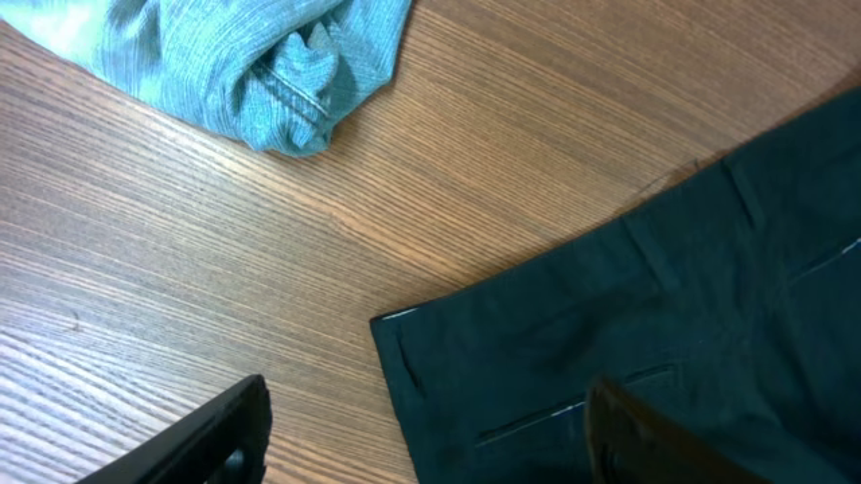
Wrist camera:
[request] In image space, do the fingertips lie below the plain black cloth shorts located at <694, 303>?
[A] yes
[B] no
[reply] A
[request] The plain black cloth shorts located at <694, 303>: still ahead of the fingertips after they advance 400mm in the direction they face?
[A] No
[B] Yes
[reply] A
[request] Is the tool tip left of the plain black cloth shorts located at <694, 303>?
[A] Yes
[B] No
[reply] A
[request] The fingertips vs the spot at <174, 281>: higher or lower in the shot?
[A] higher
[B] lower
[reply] B
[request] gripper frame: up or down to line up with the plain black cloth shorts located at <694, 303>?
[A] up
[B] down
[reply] B
